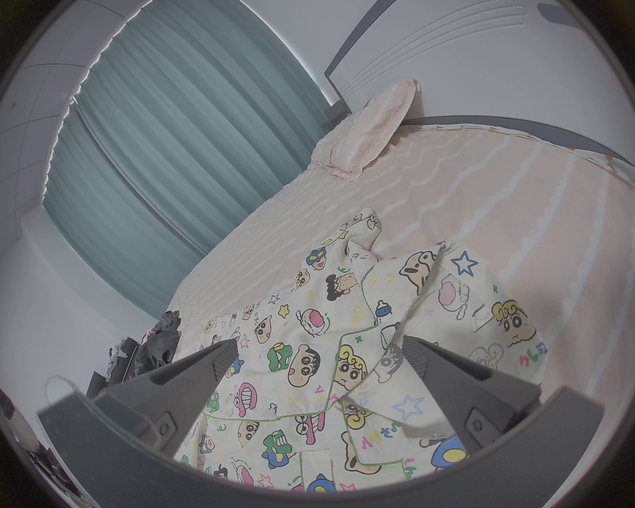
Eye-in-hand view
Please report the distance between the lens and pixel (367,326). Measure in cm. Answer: 19.6
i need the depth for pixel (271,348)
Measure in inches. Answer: 9.5
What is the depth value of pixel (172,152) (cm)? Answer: 104.9
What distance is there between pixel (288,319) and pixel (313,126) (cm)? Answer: 152.9
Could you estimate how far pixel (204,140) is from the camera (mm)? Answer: 1078
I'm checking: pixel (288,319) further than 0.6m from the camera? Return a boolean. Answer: False
